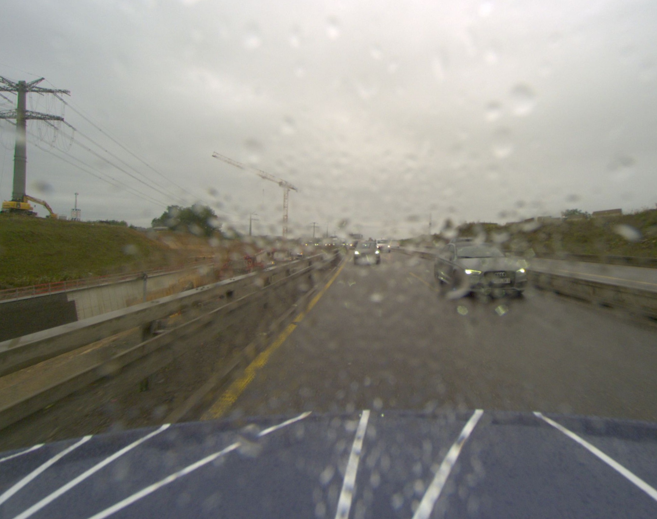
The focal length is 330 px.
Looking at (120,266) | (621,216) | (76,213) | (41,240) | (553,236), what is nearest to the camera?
(621,216)

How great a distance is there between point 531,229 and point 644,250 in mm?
19767

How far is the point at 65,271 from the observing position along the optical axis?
53574mm

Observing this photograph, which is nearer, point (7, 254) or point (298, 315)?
point (298, 315)

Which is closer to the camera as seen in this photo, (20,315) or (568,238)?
(568,238)

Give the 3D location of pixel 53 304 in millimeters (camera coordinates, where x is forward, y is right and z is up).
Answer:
(45884, -33035, -5344)

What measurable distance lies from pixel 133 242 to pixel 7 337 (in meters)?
38.9

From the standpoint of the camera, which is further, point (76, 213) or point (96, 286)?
point (76, 213)

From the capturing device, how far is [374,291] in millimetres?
10824

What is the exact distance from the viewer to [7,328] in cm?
4053

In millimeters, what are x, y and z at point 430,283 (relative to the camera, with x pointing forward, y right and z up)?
(11856, 3868, -892)

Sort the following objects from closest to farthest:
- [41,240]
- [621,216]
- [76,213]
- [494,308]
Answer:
[494,308] < [621,216] < [41,240] < [76,213]

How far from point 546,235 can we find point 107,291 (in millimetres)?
60778

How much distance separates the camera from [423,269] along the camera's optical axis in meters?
17.5

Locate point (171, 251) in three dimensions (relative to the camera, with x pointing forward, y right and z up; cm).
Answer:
(8447, -3605, 198)

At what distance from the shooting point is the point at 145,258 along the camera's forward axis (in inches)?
2821

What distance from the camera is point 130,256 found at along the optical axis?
7003cm

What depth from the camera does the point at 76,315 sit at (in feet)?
160

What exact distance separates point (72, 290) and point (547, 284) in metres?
55.7

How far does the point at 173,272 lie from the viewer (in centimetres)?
7252

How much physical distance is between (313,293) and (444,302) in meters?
3.98

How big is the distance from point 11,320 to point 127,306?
17479 mm

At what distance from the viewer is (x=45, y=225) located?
6204 centimetres
